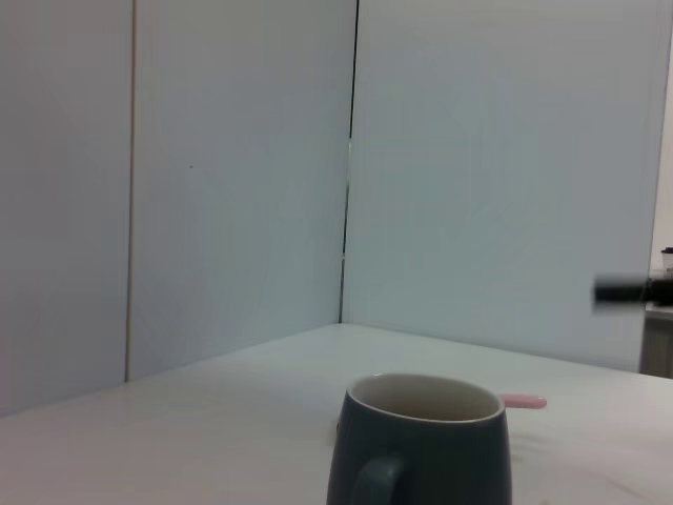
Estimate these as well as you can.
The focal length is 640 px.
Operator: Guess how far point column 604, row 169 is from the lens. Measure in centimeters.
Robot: 75.1 cm.
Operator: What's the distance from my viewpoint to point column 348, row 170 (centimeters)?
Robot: 90.8 cm.
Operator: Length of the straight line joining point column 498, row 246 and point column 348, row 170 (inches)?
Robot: 9.3 in.
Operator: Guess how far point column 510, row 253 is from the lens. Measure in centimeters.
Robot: 81.2 cm.
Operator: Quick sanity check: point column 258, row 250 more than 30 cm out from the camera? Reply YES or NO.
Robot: YES.
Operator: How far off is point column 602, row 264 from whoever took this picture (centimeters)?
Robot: 76.2 cm.
